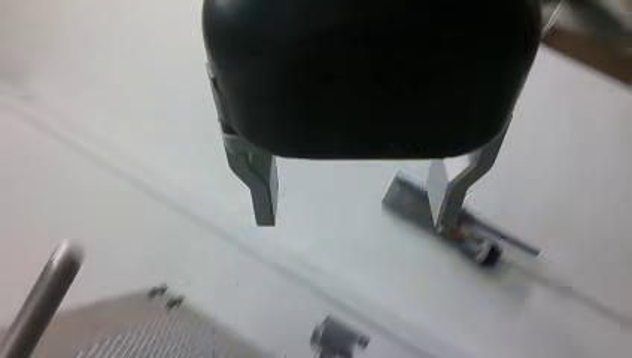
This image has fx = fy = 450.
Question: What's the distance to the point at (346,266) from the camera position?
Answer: 133cm.

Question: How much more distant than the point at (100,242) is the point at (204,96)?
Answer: 28cm.

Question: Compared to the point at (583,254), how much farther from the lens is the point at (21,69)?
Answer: 27cm.

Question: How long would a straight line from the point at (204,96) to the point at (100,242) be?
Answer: 55cm.

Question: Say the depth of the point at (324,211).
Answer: 135cm.

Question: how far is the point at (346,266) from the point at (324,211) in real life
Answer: 18cm.

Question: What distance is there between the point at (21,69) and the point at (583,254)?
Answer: 185cm.

